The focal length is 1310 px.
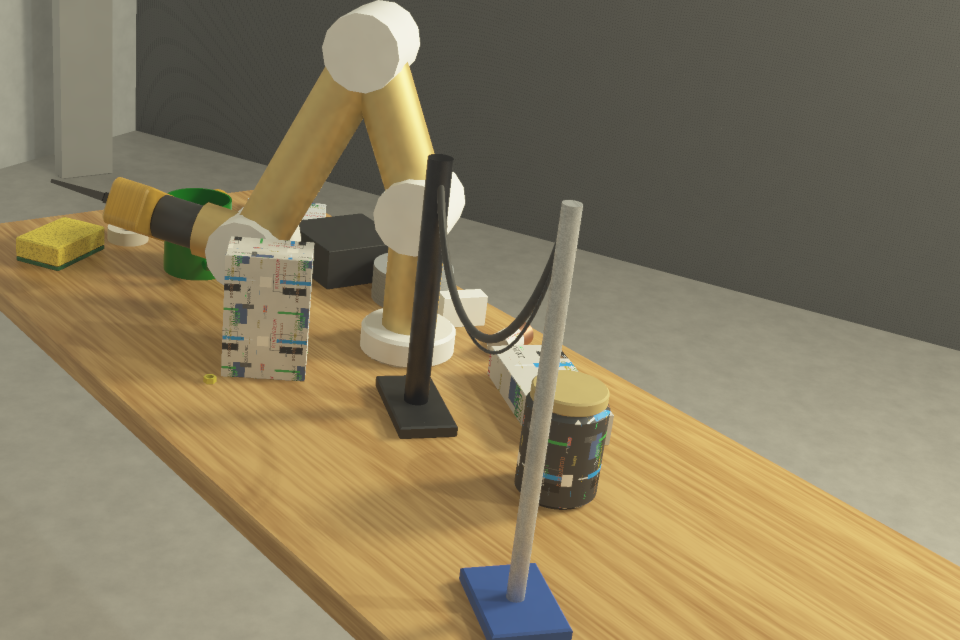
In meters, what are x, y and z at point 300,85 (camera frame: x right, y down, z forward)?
(-0.647, -0.845, 4.714)

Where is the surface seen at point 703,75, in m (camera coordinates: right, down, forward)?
(0.691, -0.756, 4.048)

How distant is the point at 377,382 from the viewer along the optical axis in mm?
1527

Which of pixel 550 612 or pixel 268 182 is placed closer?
pixel 550 612

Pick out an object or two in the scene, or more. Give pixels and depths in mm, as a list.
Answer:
- sponge (60, 243): 1750 mm

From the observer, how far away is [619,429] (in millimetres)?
1508

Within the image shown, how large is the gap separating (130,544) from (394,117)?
1388 millimetres

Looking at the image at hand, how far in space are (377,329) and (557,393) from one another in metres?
0.372

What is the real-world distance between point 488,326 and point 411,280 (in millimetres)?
201

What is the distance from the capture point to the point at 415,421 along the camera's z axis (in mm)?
1439

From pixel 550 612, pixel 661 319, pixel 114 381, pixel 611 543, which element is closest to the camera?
pixel 550 612

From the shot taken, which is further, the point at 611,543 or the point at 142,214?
the point at 142,214

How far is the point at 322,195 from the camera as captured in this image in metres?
4.644

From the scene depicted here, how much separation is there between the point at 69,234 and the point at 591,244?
2.780 metres

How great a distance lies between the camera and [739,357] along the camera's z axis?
3.734 m

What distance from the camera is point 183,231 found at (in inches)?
63.31

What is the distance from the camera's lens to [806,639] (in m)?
1.173

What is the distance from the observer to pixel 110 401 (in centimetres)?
146.3
